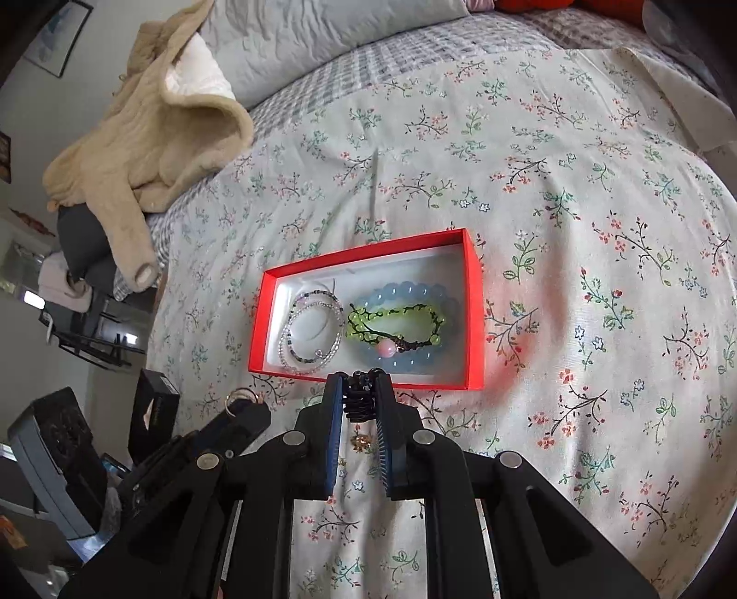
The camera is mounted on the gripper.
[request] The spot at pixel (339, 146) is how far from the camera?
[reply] Approximately 13 in
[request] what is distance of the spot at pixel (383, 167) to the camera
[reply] Approximately 12 in
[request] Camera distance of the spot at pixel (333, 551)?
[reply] Approximately 7 in
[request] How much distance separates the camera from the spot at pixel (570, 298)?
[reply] Approximately 6 in
